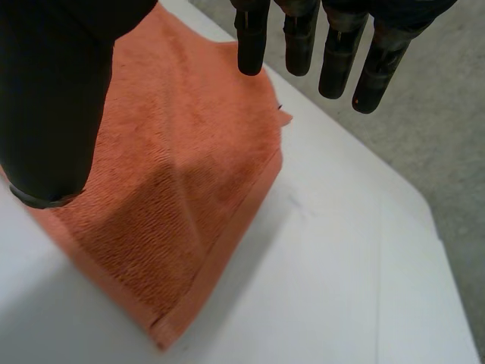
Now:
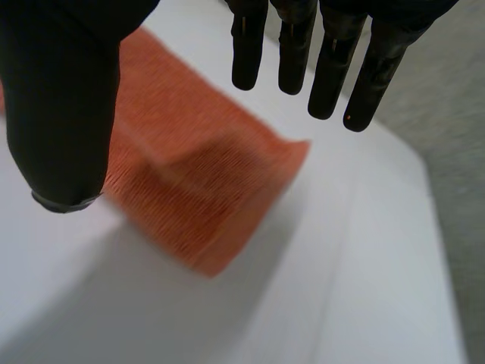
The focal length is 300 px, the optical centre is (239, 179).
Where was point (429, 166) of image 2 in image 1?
[432, 206]
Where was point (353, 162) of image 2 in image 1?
[373, 208]
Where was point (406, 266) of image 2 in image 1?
[434, 317]
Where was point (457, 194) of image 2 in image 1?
[458, 234]
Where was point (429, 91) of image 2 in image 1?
[434, 137]
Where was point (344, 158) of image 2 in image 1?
[365, 205]
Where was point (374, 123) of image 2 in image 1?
[382, 164]
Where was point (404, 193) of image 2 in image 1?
[418, 238]
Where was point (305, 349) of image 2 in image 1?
out of view
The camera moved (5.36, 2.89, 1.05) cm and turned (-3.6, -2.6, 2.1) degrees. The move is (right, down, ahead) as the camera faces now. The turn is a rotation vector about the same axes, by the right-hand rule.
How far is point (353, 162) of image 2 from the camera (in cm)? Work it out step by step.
In image 1: (373, 208)
Lens distortion: small
Corrected for the turn = (373, 208) rotated by (3.6, 2.6, -2.1) degrees = (390, 184)
Parallax in x = 390 - 353 = 37 px
Pixels from centre = 390 - 239 = 151 px
Depth = (focal length · move right - pixels from centre · move ahead) / parallax = (300 · 5.36 - 151 · 1.05) / 37 = (1608 - 158.55) / 37 = 1449.45 / 37 = 39.2 cm
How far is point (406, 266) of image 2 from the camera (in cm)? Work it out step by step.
In image 1: (434, 317)
Lens distortion: small
Corrected for the turn = (434, 317) rotated by (3.6, 2.6, -2.1) degrees = (453, 291)
Parallax in x = 453 - 406 = 47 px
Pixels from centre = 453 - 239 = 214 px
Depth = (focal length · move right - pixels from centre · move ahead) / parallax = (300 · 5.36 - 214 · 1.05) / 47 = (1608 - 224.7) / 47 = 1383.3 / 47 = 29.4 cm
